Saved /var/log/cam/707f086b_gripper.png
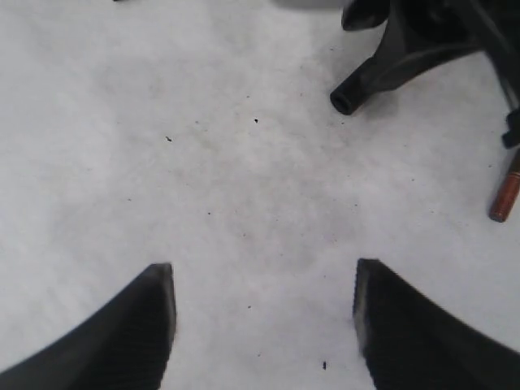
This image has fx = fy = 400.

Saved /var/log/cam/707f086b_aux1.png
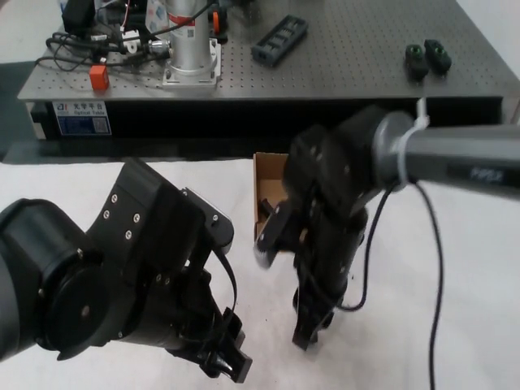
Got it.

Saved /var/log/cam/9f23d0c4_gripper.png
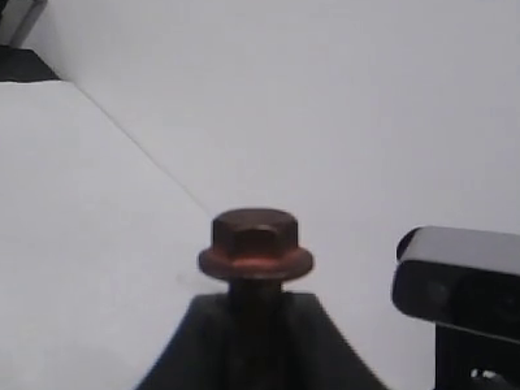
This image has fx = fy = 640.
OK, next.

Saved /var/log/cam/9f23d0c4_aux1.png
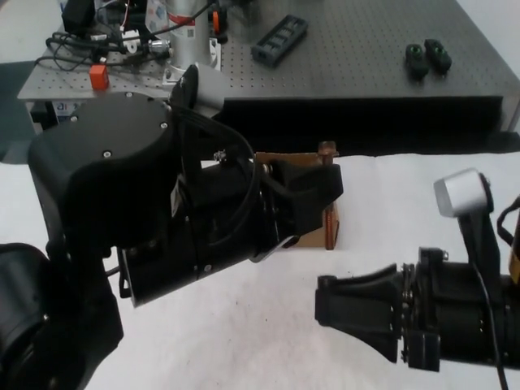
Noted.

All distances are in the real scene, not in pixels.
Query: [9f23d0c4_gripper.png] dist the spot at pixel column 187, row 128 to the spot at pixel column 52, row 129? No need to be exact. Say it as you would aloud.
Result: Six inches.
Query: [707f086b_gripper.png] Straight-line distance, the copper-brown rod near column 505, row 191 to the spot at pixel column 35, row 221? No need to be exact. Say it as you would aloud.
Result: Ten inches.
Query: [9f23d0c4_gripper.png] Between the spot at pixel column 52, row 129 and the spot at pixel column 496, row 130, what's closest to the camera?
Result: The spot at pixel column 496, row 130.
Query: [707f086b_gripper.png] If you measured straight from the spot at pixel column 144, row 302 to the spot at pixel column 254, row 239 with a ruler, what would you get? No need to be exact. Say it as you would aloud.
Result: Five inches.
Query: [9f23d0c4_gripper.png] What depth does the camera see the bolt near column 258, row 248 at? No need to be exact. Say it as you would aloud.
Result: Four inches.
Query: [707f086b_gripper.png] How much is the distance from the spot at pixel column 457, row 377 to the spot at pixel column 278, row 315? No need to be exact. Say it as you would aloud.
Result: Six inches.
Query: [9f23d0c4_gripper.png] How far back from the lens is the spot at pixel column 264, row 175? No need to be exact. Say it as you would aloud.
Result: Twenty-seven inches.
